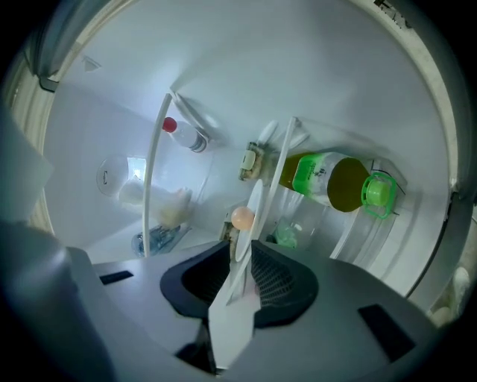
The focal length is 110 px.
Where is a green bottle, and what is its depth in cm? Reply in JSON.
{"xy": [328, 183], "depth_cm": 13.8}
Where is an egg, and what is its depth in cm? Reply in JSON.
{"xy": [242, 218], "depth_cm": 18.5}
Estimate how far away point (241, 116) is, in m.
0.189
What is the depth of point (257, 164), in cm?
27.7
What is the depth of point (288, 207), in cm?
41.2
